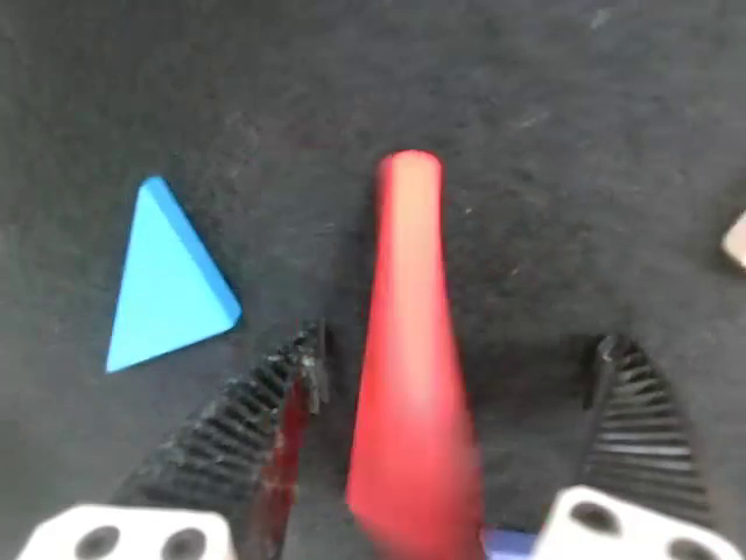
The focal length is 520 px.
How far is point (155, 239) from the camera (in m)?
0.11
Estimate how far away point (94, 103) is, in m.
0.10
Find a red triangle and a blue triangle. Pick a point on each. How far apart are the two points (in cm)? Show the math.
Red triangle: pixel (409, 363), depth ~ 10.8 cm
Blue triangle: pixel (163, 285), depth ~ 12.0 cm
Difference across the image ~ 5.8 cm
Depth difference = 12.0 - 10.8 = 1.2 cm
Total distance = sqrt(difference across the image**2 + depth difference**2) = sqrt(5.8**2 + 1.2**2) = 5.9 cm
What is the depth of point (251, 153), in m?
0.10
